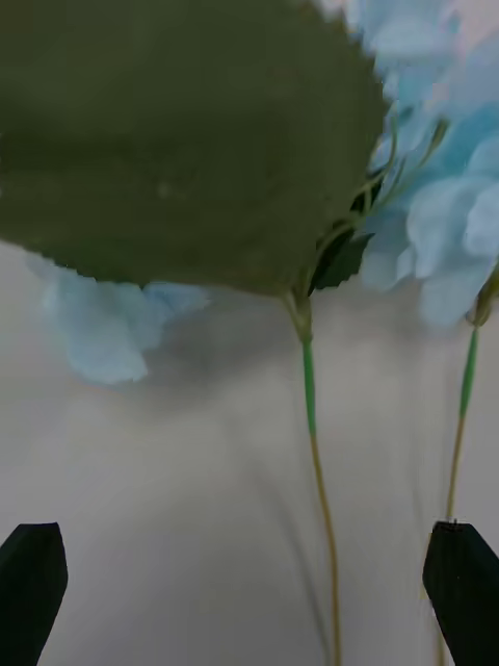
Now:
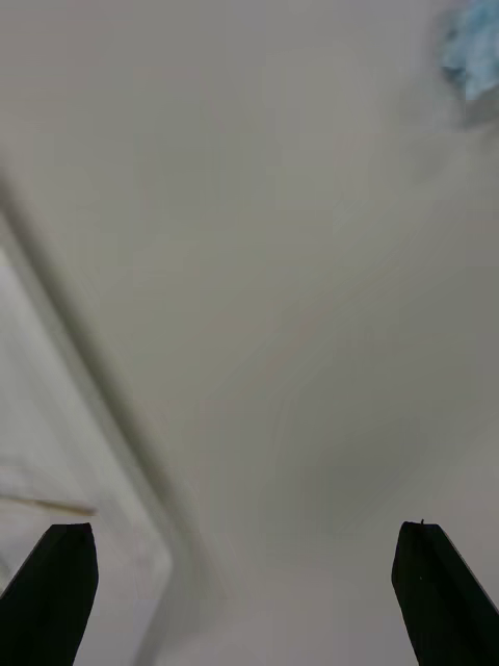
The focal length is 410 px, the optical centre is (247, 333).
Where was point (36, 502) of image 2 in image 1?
out of view
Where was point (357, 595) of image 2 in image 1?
out of view
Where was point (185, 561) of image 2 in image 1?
out of view
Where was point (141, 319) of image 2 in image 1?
out of view
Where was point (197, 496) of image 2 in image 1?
out of view
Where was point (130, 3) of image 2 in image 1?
out of view
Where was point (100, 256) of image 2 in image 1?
out of view
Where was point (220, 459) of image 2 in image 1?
out of view
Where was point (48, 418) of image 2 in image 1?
out of view
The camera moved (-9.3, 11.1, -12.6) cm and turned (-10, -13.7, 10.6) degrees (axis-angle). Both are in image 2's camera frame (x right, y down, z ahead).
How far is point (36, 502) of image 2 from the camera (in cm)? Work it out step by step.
In image 1: out of view, so can't triangulate
Estimated depth ≈ 29.5 cm
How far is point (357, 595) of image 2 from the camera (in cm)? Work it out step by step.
In image 1: out of view, so can't triangulate
Estimated depth ≈ 32.6 cm
